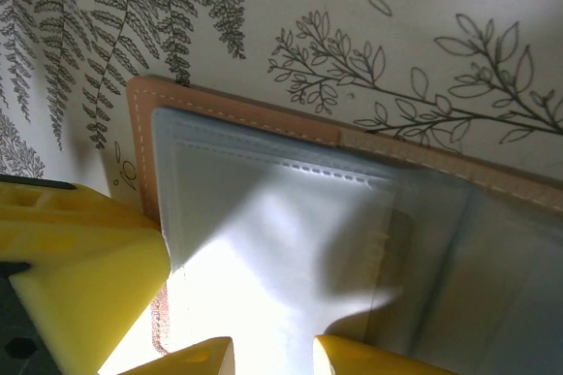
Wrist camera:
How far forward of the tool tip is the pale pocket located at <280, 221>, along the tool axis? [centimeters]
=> The pale pocket located at <280, 221>: 0.9 centimeters.
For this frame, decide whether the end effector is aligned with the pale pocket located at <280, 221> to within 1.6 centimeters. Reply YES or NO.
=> NO
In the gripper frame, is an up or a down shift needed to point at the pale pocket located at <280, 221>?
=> It's up in the gripper's frame.
